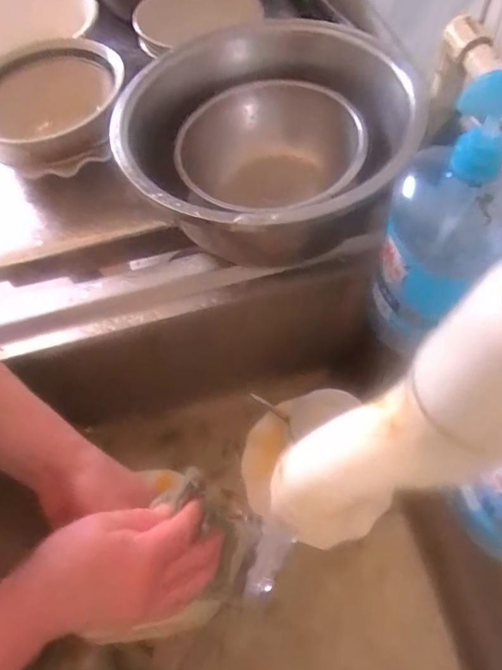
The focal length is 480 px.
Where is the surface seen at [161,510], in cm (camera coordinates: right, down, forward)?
(-7.2, 14.3, 38.8)

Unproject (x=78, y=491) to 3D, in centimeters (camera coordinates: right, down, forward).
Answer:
(-14.0, 12.7, 38.9)

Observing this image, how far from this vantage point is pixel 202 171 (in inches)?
26.58

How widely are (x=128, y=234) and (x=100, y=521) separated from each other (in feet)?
1.278

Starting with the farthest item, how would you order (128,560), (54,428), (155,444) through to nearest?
1. (155,444)
2. (54,428)
3. (128,560)

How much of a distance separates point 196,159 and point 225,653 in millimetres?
646

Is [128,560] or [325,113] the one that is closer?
[128,560]

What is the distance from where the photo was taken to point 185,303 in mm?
574

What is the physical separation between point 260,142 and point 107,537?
0.503 m

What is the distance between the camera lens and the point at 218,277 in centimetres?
58.5

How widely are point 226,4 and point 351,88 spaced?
0.964 ft

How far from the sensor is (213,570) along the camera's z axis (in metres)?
0.398

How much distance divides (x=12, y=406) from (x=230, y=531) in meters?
0.208

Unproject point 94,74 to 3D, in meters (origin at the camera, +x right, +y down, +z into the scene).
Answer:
(-0.224, -0.372, 0.698)

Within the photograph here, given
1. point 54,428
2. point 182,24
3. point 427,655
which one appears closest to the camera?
point 54,428

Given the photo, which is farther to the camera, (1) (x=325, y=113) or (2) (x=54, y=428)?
(1) (x=325, y=113)

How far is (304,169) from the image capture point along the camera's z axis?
63.3 centimetres

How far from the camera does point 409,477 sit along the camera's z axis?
0.365 feet

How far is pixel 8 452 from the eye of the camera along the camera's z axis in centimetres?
37.7

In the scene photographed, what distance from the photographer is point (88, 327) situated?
569 millimetres

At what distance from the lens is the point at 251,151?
0.639m

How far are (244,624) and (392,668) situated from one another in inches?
7.40
